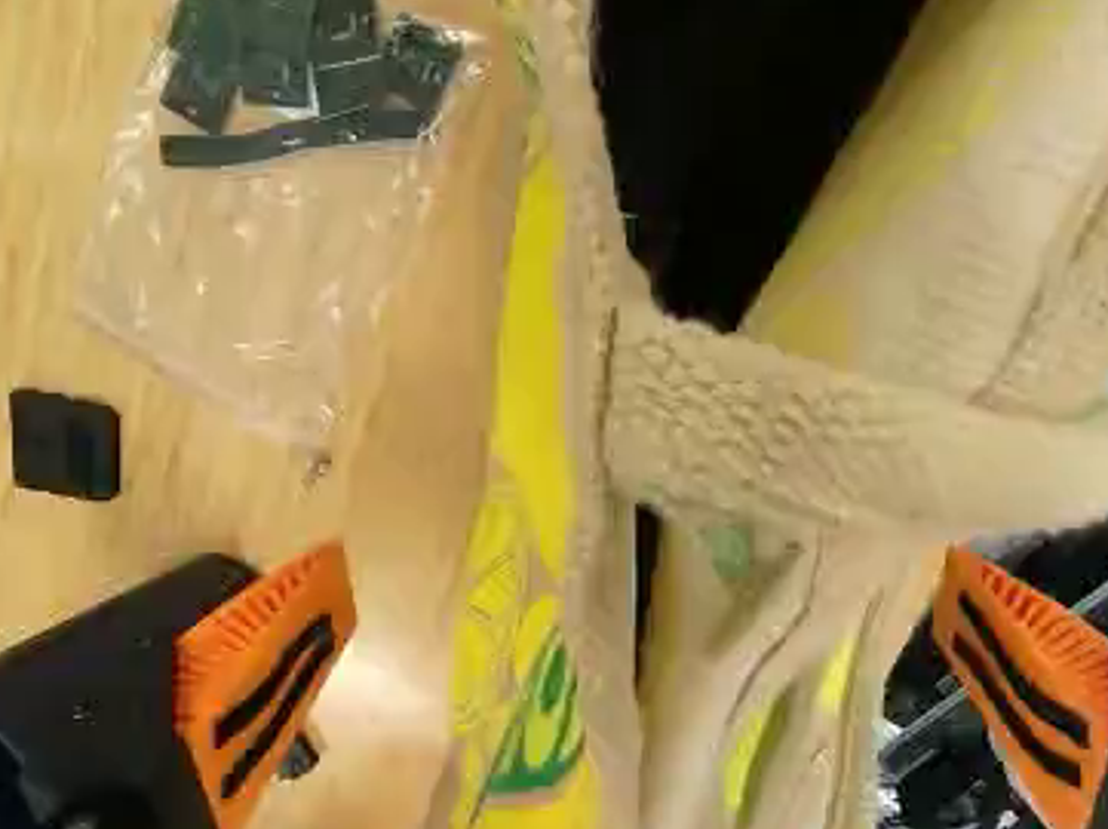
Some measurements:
| grip width for the little black square at column 65, row 446 (cm) | 6.4 |
| the little black square at column 65, row 446 distance from lens (cm) | 42.4 |
